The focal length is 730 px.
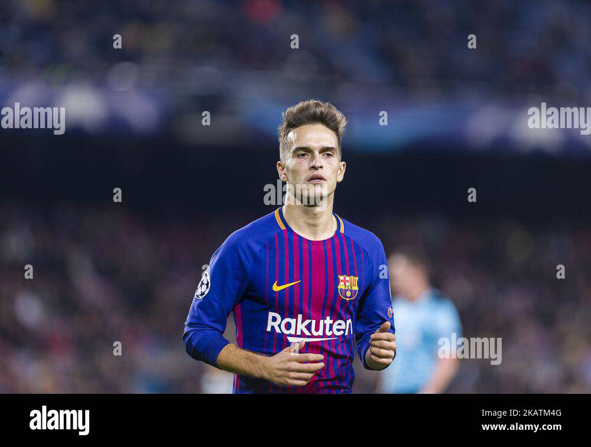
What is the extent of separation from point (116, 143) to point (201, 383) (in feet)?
14.2

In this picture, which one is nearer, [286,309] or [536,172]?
[286,309]

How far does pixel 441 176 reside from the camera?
43.2ft

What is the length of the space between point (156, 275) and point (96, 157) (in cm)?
217

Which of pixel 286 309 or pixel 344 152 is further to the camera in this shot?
pixel 344 152

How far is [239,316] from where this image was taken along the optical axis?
3.34 meters

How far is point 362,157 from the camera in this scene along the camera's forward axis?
41.8 feet

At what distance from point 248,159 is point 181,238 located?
1909 millimetres

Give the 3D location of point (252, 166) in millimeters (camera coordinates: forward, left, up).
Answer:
(12430, 731, 978)

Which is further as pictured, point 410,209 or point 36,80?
point 410,209

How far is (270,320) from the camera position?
329 centimetres

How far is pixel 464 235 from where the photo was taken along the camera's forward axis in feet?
45.0

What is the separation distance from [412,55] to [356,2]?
1.67m

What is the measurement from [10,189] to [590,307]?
33.4ft

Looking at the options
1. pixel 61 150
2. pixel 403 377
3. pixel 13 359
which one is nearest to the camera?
pixel 403 377

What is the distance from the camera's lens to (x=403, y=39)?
45.2 feet

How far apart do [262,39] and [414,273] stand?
7.24m

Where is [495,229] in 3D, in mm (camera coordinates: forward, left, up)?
(13953, -3833, -125)

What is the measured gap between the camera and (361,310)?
355 cm

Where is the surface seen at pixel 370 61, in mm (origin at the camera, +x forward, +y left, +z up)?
(13234, -1359, 2954)

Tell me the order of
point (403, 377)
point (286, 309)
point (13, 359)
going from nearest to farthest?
point (286, 309), point (403, 377), point (13, 359)

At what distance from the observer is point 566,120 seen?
1273 centimetres

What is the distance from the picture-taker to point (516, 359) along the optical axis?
11.6 meters
